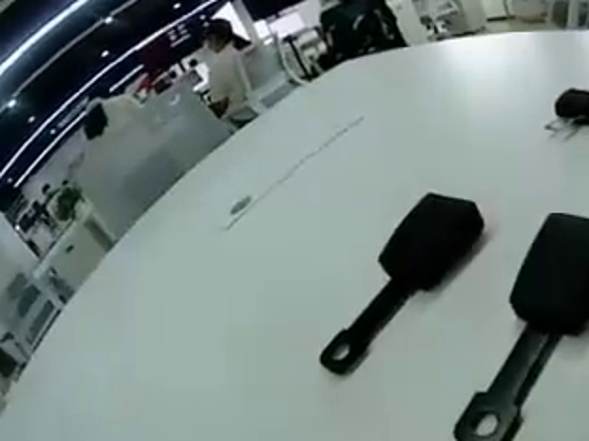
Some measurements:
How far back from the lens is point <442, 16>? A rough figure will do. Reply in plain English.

From where the picture was taken, point <442, 16> is about 395 cm away.

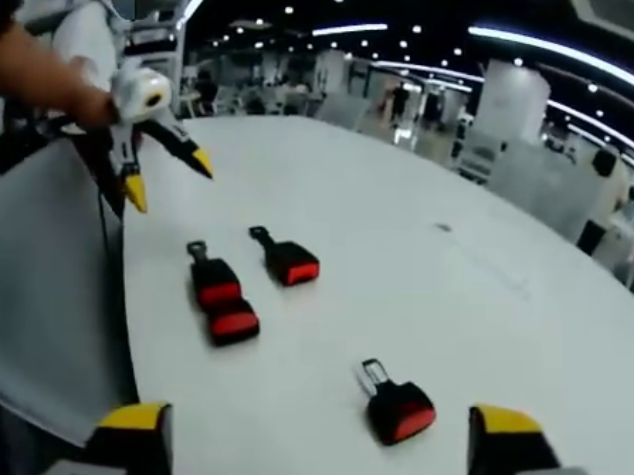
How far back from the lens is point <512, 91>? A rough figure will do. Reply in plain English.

From where the picture was taken, point <512, 91> is about 404 cm away.

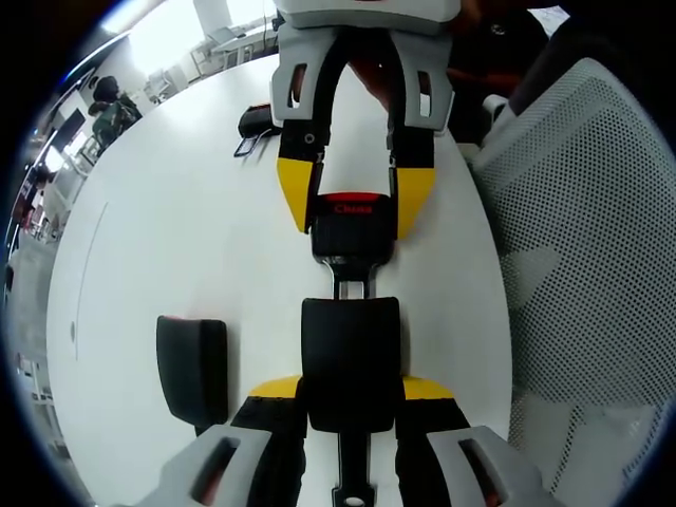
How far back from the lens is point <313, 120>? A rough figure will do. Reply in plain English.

From where the picture was taken, point <313, 120> is about 10 cm away.

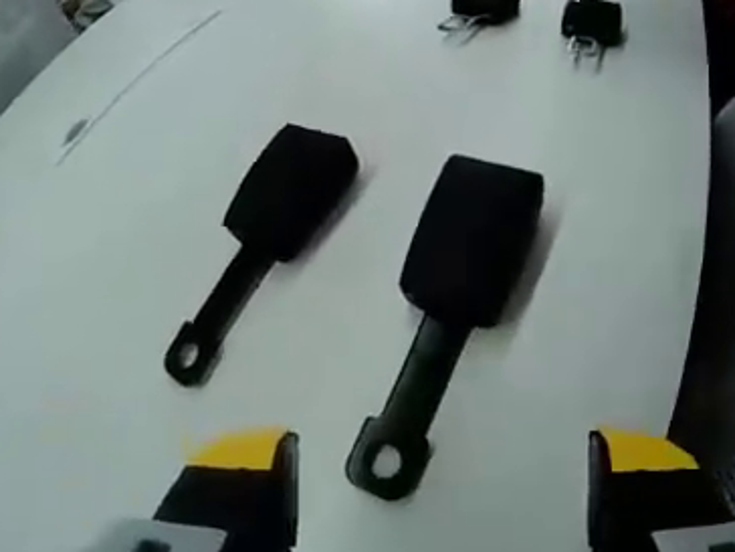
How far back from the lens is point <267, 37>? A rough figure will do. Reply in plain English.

From where the picture was taken, point <267, 37> is about 35 cm away.

